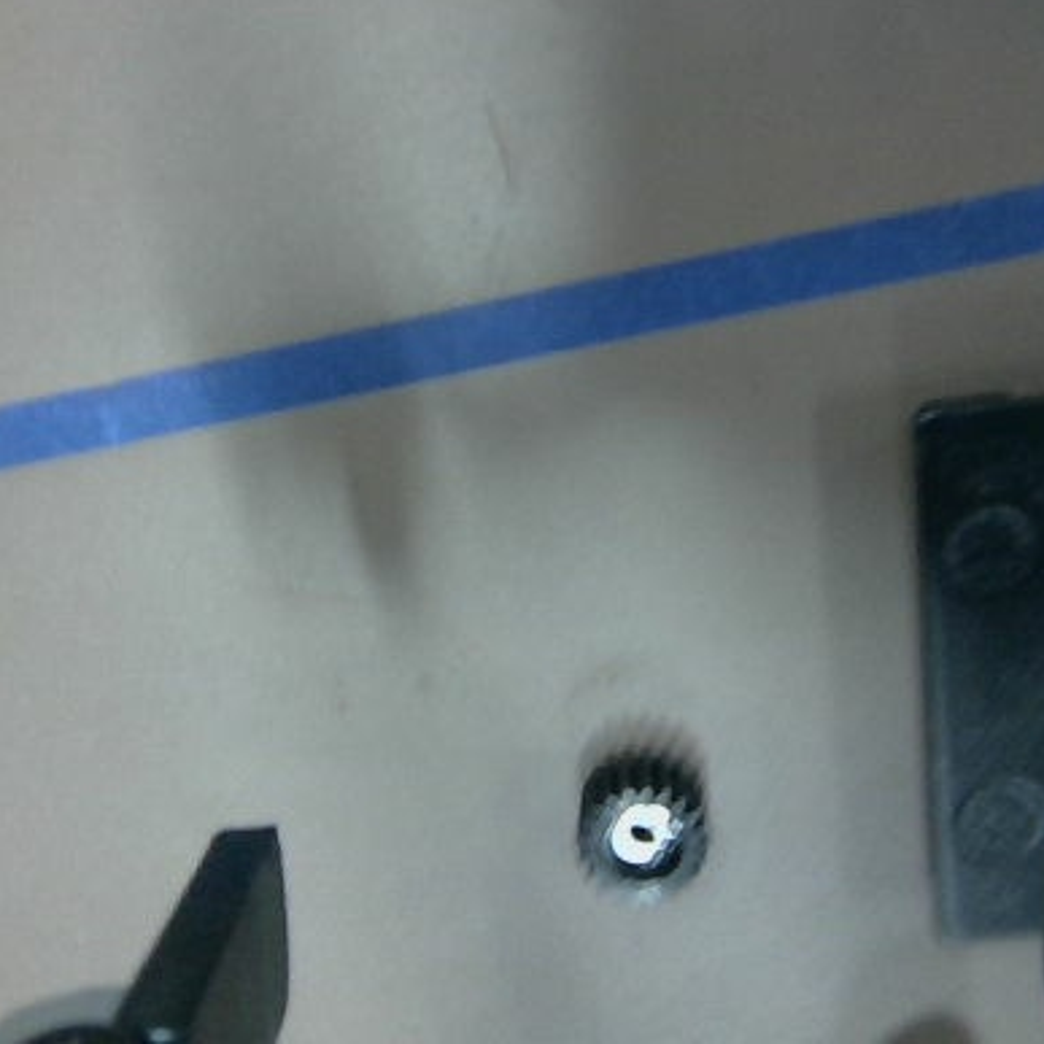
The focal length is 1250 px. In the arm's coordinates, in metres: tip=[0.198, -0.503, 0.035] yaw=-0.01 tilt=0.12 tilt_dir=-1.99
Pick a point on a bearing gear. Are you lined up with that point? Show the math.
Bearing gear: pixel (643, 832)
Where the gripper would land: (651, 688)
Error right in the image: about -0.002 m
Error up in the image: about -0.023 m
Image right, in the arm's axes = (cos(yaw), sin(yaw)) = (cos(-0.01), sin(-0.01)) = (1.000, -0.010)
Image up, in the arm's axes = (-sin(yaw), cos(yaw)) = (0.010, 1.000)
Move = error right * image right + error up * image up = -0.002 * (1.000, -0.010) + (-0.023) * (0.010, 1.000) = (-0.002, -0.023) m
Goal = tip + move = (0.198, -0.503) + (-0.002, -0.023) = (0.196, -0.526) m
Length of the move = sqrt((-0.002)^2 + (-0.023)^2) = 0.023 m
Lined up (within 0.02 m)? 0.023 >= 0.02, so no
